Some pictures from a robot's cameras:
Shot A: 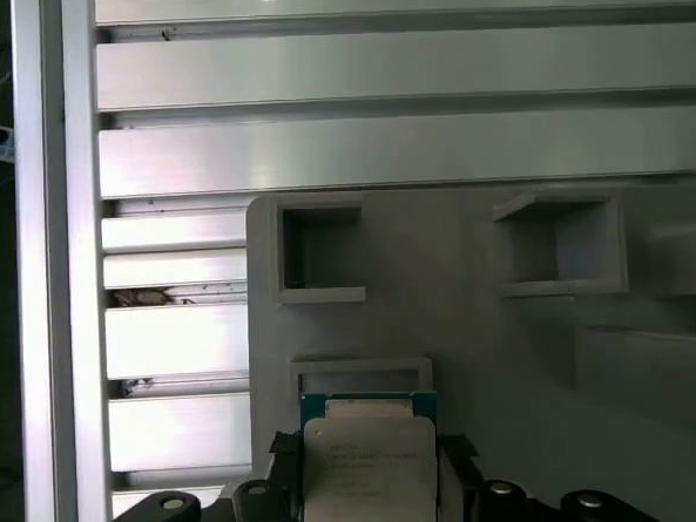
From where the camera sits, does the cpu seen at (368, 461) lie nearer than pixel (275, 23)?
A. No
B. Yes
B. Yes
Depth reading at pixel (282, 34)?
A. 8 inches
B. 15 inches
A. 8 inches
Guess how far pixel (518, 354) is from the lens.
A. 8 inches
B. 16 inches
A. 8 inches
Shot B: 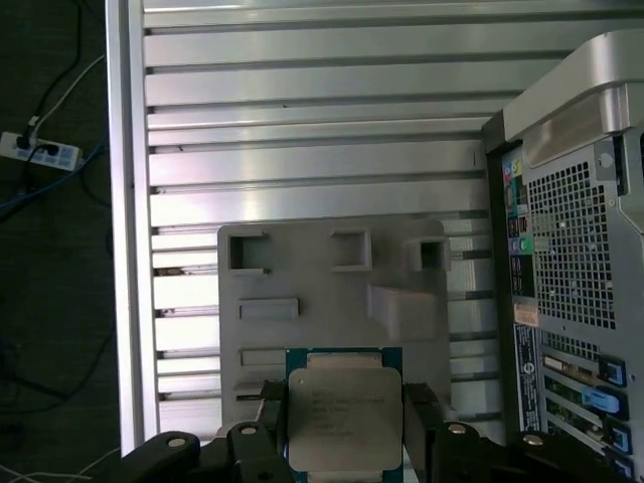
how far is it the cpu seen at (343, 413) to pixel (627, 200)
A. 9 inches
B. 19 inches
A. 9 inches
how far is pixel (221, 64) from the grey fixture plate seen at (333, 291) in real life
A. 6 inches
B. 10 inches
B. 10 inches
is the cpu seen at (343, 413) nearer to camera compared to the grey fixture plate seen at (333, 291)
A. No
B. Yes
B. Yes
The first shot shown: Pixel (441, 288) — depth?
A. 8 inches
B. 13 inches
A. 8 inches
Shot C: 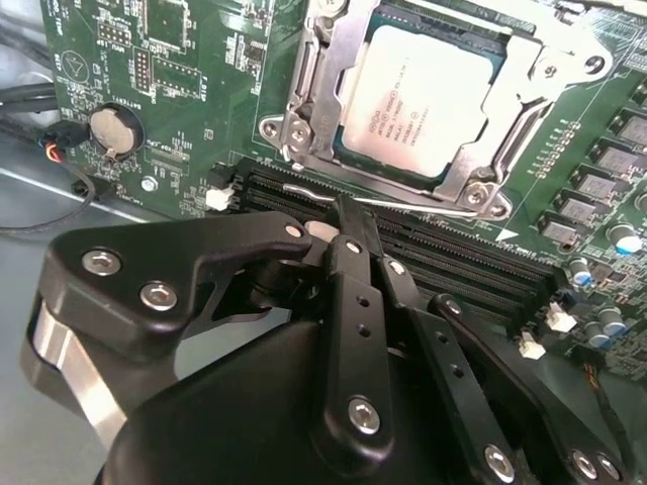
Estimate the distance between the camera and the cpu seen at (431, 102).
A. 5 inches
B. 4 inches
A. 5 inches
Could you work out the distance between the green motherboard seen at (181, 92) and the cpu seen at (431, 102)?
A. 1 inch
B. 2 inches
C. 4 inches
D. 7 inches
C. 4 inches
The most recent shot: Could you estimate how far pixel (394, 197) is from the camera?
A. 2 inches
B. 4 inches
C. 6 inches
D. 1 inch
C. 6 inches
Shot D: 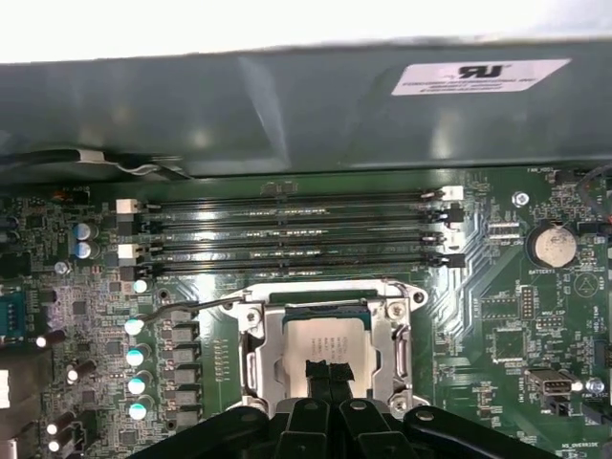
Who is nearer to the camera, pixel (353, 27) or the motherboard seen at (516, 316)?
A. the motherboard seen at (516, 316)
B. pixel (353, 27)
B. pixel (353, 27)
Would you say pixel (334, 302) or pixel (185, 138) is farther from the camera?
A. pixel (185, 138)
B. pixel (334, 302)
B. pixel (334, 302)
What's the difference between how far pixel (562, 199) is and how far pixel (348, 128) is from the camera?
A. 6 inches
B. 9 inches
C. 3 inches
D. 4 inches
C. 3 inches
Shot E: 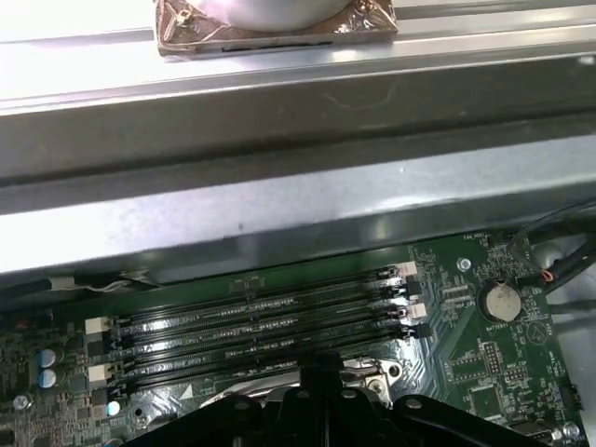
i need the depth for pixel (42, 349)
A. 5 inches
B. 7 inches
B. 7 inches
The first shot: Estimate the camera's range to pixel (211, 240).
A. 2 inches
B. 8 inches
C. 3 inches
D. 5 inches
B. 8 inches
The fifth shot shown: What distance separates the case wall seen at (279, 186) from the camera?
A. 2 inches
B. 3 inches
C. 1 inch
A. 2 inches
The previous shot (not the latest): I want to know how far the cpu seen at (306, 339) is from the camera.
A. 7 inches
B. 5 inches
A. 7 inches
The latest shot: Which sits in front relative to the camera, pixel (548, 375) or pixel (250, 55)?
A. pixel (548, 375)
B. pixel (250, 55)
A. pixel (548, 375)
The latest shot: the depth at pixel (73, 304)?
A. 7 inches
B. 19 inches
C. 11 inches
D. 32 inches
A. 7 inches
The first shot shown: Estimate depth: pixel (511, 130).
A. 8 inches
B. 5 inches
A. 8 inches
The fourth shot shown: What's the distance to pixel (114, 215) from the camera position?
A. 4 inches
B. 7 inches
B. 7 inches
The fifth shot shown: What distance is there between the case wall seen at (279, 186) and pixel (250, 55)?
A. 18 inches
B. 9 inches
B. 9 inches
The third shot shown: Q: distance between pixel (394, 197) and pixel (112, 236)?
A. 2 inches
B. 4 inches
B. 4 inches
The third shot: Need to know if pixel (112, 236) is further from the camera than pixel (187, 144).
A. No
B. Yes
A. No
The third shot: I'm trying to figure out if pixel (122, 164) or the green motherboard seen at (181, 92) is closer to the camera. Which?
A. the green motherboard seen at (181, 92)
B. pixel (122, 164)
A. the green motherboard seen at (181, 92)
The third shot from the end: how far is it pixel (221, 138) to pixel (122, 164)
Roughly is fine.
2 inches.
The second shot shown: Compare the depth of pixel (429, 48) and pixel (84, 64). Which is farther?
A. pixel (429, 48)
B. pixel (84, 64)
B. pixel (84, 64)
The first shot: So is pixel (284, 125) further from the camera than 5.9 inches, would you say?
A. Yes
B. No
A. Yes
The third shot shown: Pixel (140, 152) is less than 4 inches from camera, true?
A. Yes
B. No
B. No
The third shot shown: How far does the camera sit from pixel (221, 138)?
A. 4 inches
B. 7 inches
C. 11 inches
B. 7 inches
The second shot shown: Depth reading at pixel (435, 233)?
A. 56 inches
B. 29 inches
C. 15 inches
C. 15 inches
